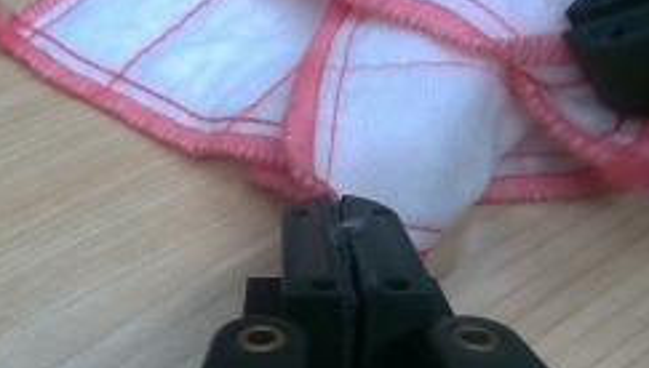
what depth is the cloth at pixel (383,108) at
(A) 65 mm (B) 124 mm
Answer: (B) 124 mm
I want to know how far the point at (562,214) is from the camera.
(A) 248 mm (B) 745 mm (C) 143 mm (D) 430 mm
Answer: (C) 143 mm
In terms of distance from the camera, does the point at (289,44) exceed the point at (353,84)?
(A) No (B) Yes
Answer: (B) Yes
